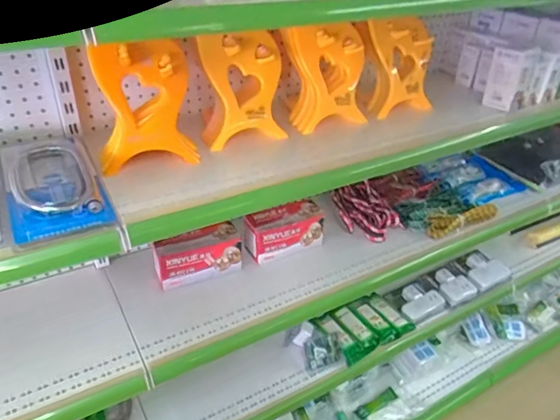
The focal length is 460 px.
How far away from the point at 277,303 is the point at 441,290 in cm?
80.9

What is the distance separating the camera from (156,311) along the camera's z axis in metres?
1.008

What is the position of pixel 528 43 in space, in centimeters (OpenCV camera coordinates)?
(70.9, -47.4, 131.1)

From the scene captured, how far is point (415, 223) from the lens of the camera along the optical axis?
1303 mm

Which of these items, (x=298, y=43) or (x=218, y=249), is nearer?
(x=298, y=43)

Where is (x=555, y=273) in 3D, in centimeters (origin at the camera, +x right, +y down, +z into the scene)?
(152.2, 35.2, 254.1)

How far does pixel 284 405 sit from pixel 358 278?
0.455 metres

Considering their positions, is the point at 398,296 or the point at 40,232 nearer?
the point at 40,232

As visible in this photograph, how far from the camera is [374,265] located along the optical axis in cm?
119.6

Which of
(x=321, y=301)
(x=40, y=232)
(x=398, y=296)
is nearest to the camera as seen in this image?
(x=40, y=232)

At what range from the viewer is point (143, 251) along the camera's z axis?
1171 mm

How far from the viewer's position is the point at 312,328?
138.1 centimetres

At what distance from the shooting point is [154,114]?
79.2cm

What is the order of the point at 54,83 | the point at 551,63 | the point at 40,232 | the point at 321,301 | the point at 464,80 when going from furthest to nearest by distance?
the point at 464,80 > the point at 551,63 > the point at 321,301 > the point at 54,83 > the point at 40,232

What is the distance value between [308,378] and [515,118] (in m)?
0.888

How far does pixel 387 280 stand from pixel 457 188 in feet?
1.619

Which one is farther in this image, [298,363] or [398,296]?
[398,296]

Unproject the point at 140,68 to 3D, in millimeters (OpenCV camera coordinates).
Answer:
(-239, -243, 792)

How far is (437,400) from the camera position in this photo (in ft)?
5.866

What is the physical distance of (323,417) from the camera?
1631 millimetres

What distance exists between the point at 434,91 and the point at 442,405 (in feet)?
4.261

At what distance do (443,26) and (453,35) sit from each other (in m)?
0.048

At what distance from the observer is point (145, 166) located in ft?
2.672
